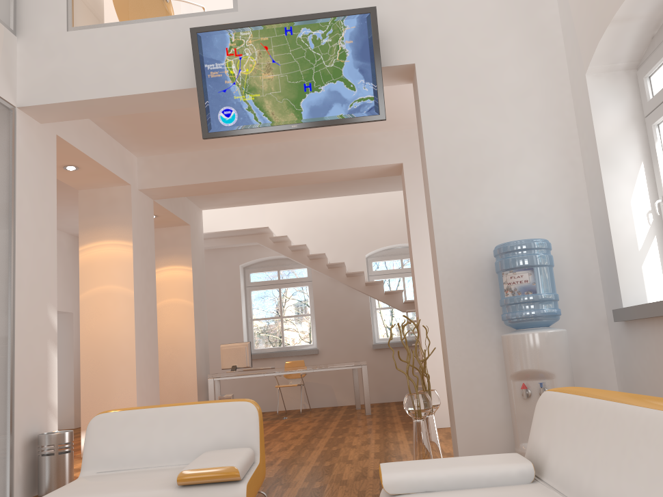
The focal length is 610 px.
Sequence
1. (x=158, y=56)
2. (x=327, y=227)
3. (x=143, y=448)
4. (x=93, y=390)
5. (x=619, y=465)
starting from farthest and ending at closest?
(x=327, y=227) → (x=93, y=390) → (x=158, y=56) → (x=143, y=448) → (x=619, y=465)

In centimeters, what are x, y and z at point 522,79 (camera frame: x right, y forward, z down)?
(143, 454, -126)

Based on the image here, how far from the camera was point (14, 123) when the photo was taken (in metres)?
4.78

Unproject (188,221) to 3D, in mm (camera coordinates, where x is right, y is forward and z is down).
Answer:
(-2155, 9139, -401)

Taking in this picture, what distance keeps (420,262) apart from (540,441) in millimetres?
4646

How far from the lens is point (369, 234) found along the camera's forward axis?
1094cm

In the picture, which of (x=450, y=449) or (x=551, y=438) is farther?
(x=450, y=449)

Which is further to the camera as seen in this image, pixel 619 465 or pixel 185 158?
pixel 185 158

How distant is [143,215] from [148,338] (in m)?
1.47

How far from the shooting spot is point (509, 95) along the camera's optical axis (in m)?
4.52

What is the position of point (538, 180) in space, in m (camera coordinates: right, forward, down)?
(1.50, 4.40, -0.50)

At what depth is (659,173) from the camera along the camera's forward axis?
3.93 metres

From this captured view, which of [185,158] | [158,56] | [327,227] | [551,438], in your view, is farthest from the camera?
[327,227]

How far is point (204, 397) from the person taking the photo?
9083 mm

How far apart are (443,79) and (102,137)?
3704 mm

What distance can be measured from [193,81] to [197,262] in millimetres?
4996

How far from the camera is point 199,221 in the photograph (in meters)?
9.74

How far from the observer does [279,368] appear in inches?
335

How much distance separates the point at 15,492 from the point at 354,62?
395 centimetres

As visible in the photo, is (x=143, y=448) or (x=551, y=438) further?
(x=143, y=448)

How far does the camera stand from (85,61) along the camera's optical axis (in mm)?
4846

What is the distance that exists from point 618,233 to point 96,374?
545 centimetres

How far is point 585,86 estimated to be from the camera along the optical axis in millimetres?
4212
